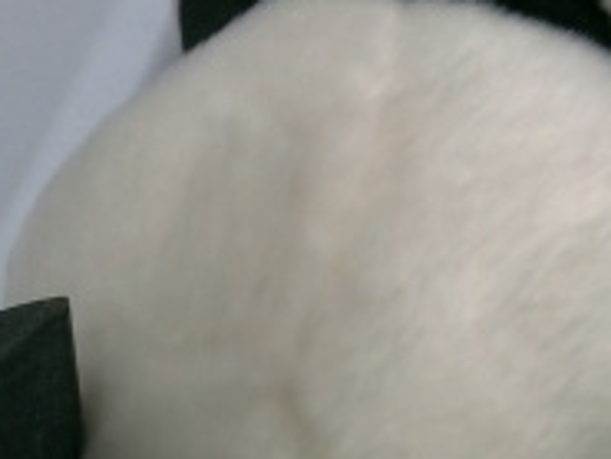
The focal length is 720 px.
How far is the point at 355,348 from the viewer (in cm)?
9.3

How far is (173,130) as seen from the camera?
11.6 cm

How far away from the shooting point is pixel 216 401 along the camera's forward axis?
0.092m

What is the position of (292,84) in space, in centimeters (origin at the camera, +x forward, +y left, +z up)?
(11.8, 0.2, 2.3)

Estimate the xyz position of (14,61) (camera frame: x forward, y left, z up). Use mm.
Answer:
(247, 96, 55)

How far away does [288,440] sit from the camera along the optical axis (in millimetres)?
86

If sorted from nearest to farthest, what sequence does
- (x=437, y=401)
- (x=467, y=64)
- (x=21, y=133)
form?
(x=437, y=401) → (x=467, y=64) → (x=21, y=133)

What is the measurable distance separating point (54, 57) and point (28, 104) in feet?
0.067

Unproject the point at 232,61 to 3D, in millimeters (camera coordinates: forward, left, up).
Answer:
(125, 12, 28)

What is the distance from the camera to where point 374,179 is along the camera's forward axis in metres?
0.108

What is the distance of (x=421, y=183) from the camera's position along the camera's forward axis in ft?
0.349

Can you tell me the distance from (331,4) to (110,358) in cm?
6.8

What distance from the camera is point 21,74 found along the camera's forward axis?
244 millimetres

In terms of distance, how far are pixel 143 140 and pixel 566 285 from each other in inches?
2.57

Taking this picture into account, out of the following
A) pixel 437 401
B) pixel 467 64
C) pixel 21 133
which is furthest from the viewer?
pixel 21 133

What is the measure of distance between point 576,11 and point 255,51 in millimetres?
54

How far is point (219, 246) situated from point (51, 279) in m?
0.026

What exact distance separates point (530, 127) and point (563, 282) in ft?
0.098

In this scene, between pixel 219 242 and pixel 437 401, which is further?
pixel 219 242

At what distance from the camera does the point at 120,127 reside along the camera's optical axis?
11.7 cm

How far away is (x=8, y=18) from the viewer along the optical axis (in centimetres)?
25.5

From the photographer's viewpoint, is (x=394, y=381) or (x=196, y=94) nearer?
(x=394, y=381)
